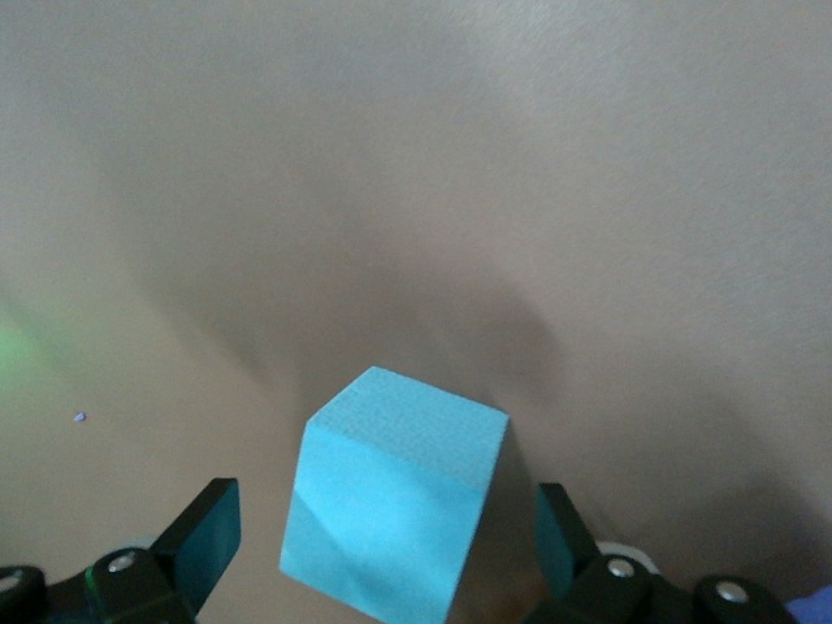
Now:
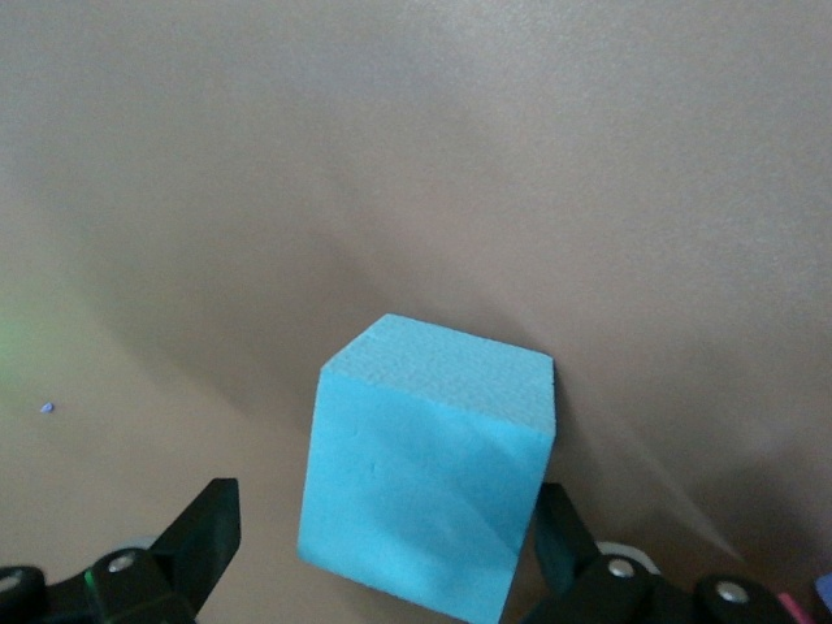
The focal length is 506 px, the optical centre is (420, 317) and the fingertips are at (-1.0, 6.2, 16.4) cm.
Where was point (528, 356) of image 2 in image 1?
[486, 414]
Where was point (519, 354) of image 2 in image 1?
[479, 411]
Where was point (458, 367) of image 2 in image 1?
[422, 424]
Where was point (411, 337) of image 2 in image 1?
[388, 392]
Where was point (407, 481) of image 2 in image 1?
[369, 519]
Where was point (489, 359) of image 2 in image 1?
[451, 416]
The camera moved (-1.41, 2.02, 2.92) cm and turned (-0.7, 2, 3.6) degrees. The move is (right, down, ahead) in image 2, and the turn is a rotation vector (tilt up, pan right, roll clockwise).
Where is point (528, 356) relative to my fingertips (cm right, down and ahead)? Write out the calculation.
Same point in image 1: (486, 414)
Lens distortion: small
Corrected for the turn = (486, 414) rotated by (0.7, -2, -3.6) degrees = (474, 403)
Disparity in x = 474 - 528 = -54 px
Pixels from centre = 474 - 420 = 54 px
Depth = (focal length × move right - pixels from centre × move ahead) / disparity = (506 × (-1.41) - 54 × 2.92) / (-54) = (-713.46 - 157.68) / (-54) = -871.14 / (-54) = 16.1 cm
Right of the camera = (x - centre x) × depth / focal length = (528 - 420) × 16.1 / 506 = 3.4 cm
Down from the camera = (y - centre y) × depth / focal length = (356 - 317) × 16.1 / 506 = 1.2 cm
Offset = (right, down, depth) - fingertips = (3.4, 1.2, 16.1) - (-1.0, 6.2, 16.4) = (4.4, -5.0, -0.3) cm
Would closing now pinch that exact spot? no
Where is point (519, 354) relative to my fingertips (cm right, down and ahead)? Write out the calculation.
Same point in image 1: (479, 411)
Lens distortion: small
Corrected for the turn = (479, 411) rotated by (0.7, -2, -3.6) degrees = (467, 401)
Disparity in x = 467 - 519 = -52 px
Pixels from centre = 467 - 420 = 47 px
Depth = (focal length × move right - pixels from centre × move ahead) / disparity = (506 × (-1.41) - 47 × 2.92) / (-52) = (-713.46 - 137.24) / (-52) = -850.7 / (-52) = 16.4 cm
Right of the camera = (x - centre x) × depth / focal length = (519 - 420) × 16.4 / 506 = 3.2 cm
Down from the camera = (y - centre y) × depth / focal length = (354 - 317) × 16.4 / 506 = 1.2 cm
Offset = (right, down, depth) - fingertips = (3.2, 1.2, 16.4) - (-1.0, 6.2, 16.4) = (4.2, -5.0, 0.0) cm
Would closing now pinch that exact spot? no
